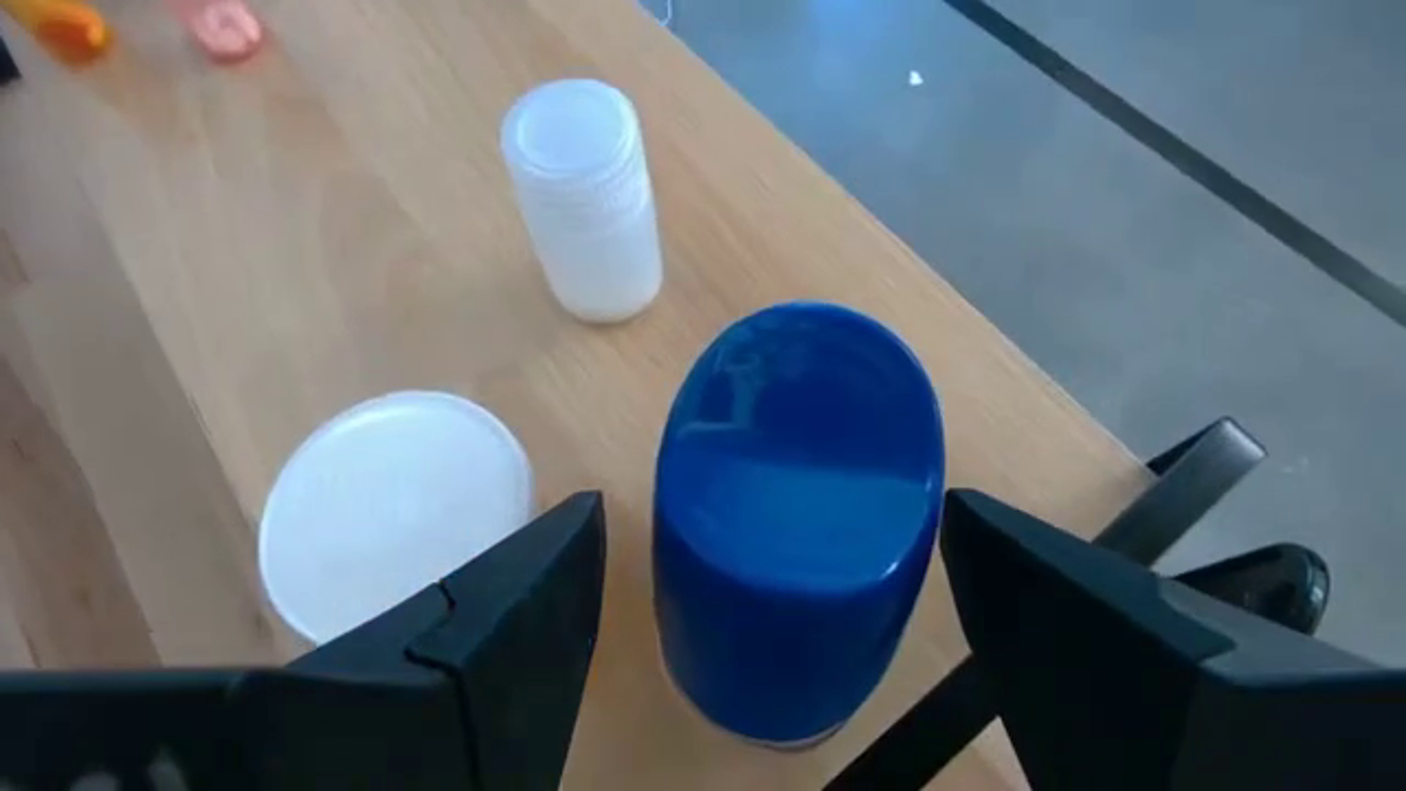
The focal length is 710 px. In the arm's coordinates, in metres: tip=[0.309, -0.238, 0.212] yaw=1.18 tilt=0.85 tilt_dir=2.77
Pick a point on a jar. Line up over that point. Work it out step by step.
Jar: at (796, 510)
Going straight down, the gripper lands at: (786, 516)
Gap right in the image: about 0.000 m
Gap up in the image: about -0.004 m
Image right, in the arm's axes = (cos(yaw), sin(yaw)) = (cos(1.18), sin(1.18)) = (0.381, 0.925)
Image up, in the arm's axes = (-sin(yaw), cos(yaw)) = (-0.925, 0.381)
Move = gap right * image right + gap up * image up = 0.000 * (0.381, 0.925) + (-0.004) * (-0.925, 0.381) = (0.004, -0.002) m
New position = tip + move = (0.309, -0.238) + (0.004, -0.002) = (0.313, -0.240) m
Distance to move = sqrt(0.004^2 + (-0.002)^2) = 0.004 m
Lined up before moving (within 0.02 m)? 0.004 < 0.02, so yes
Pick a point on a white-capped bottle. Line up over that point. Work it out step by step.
White-capped bottle: at (583, 203)
Going straight down, the gripper lands at: (786, 516)
Gap right in the image: about -0.042 m
Gap up in the image: about 0.080 m
Image right, in the arm's axes = (cos(yaw), sin(yaw)) = (cos(1.18), sin(1.18)) = (0.381, 0.925)
Image up, in the arm's axes = (-sin(yaw), cos(yaw)) = (-0.925, 0.381)
Move = gap right * image right + gap up * image up = -0.042 * (0.381, 0.925) + 0.080 * (-0.925, 0.381) = (-0.090, -0.008) m
New position = tip + move = (0.309, -0.238) + (-0.090, -0.008) = (0.219, -0.246) m
Distance to move = sqrt((-0.090)^2 + (-0.008)^2) = 0.090 m
Lined up before moving (within 0.02 m)? 0.090 >= 0.02, so no
